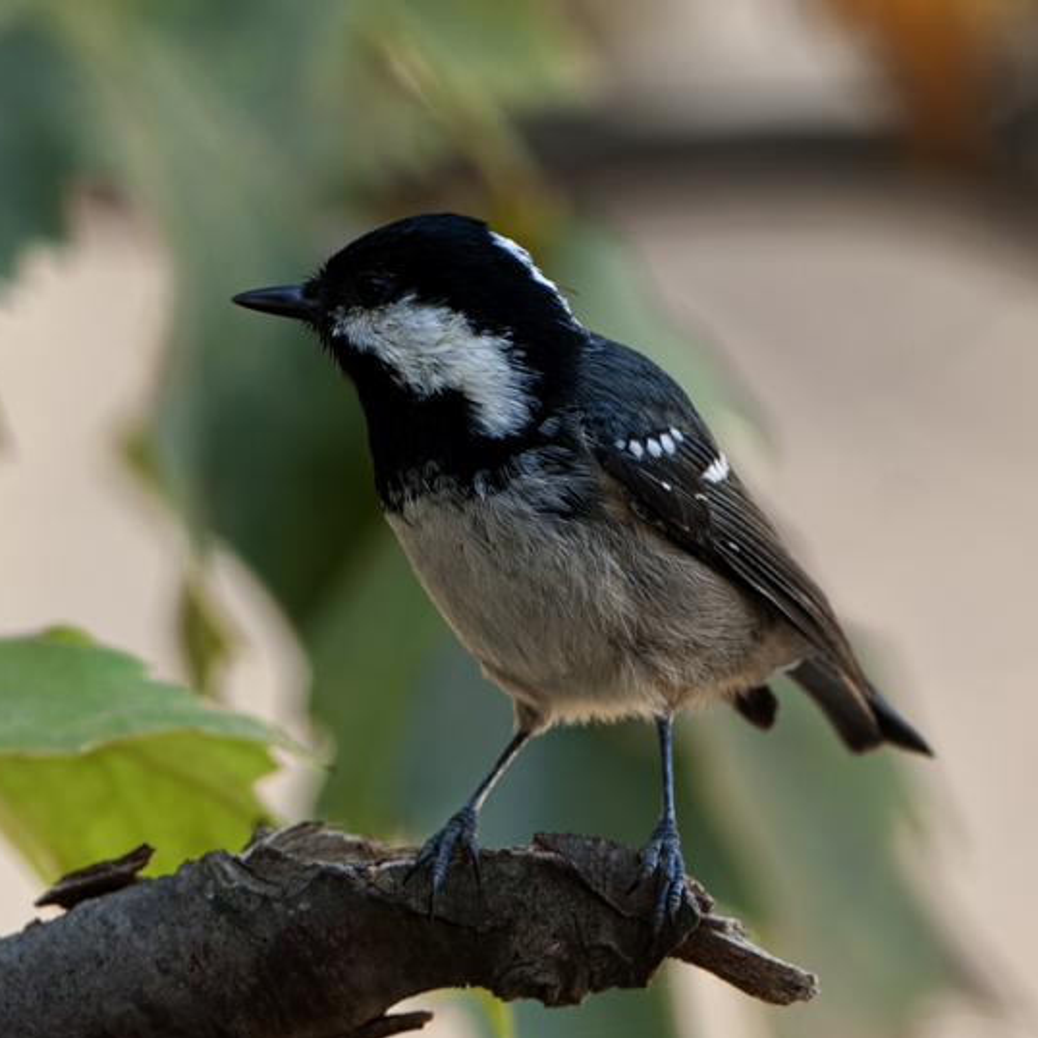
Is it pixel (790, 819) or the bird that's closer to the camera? The bird.
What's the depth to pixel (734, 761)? Around 43.4 centimetres.
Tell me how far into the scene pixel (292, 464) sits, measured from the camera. Around 44.2 centimetres.
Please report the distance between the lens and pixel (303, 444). Around 44.2 centimetres.
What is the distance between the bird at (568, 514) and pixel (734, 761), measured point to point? Around 11.7 centimetres.
